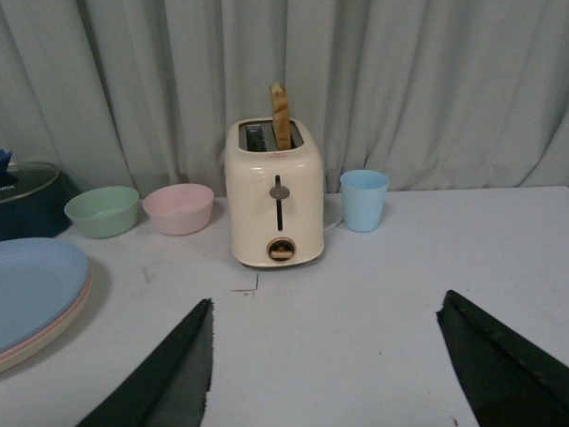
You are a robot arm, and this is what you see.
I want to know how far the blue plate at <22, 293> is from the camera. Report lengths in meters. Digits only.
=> 0.483
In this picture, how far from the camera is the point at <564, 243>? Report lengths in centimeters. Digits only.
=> 57.9
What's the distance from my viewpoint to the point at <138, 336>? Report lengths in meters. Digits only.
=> 0.428
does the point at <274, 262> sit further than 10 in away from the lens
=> Yes.
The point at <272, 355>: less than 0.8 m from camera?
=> Yes.
